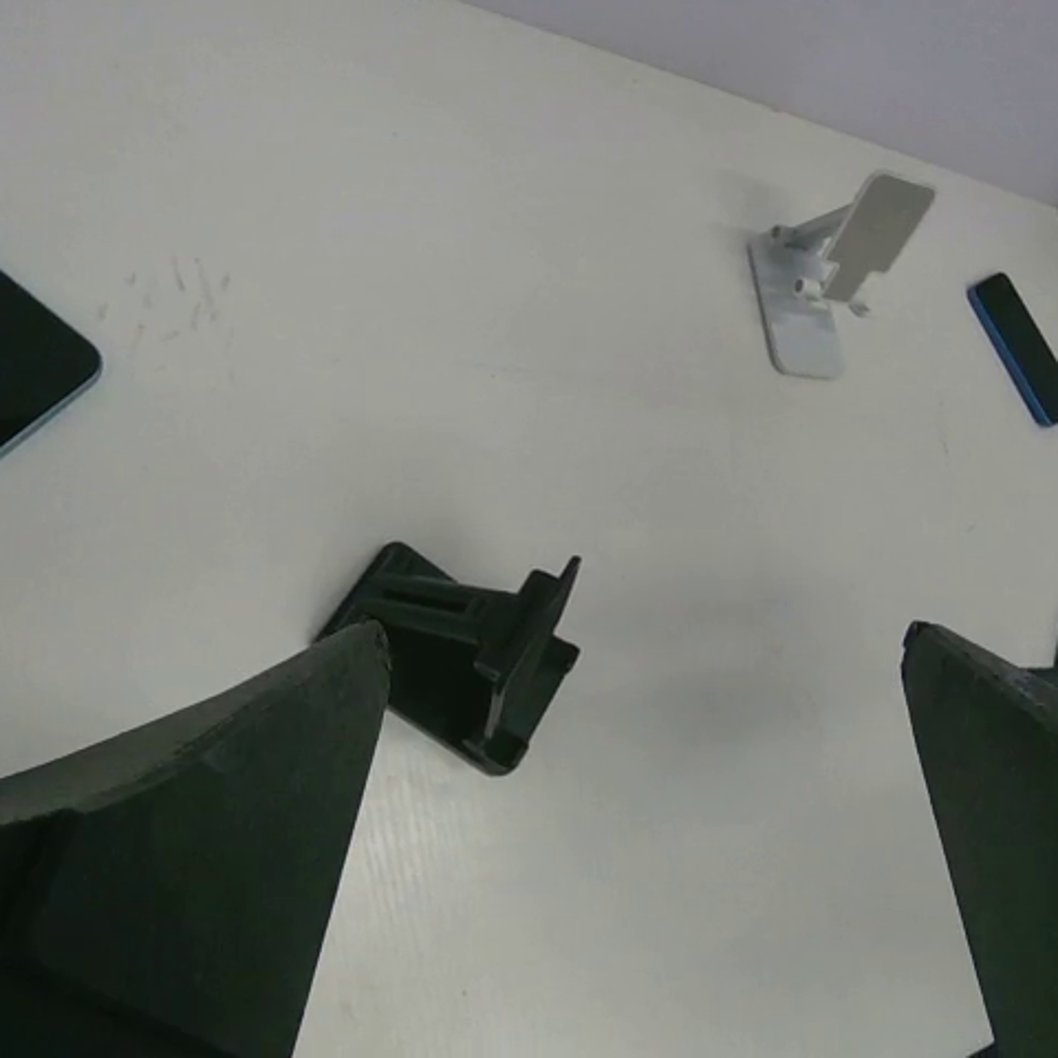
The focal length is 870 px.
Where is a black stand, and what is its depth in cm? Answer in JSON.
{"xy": [483, 662], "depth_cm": 33.2}
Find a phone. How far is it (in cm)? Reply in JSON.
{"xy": [1003, 314], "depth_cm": 78.5}
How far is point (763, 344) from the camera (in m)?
0.61
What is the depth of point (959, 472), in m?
0.69
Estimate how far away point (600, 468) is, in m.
0.51
